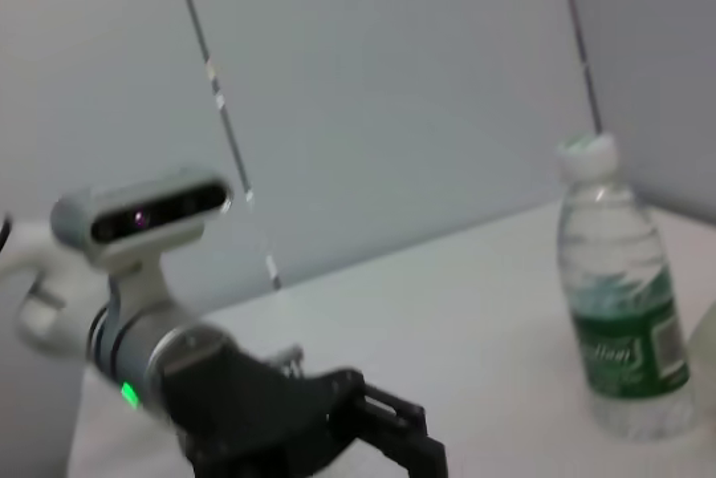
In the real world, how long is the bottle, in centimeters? About 17.7 centimetres
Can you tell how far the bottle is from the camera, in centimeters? About 44.8 centimetres
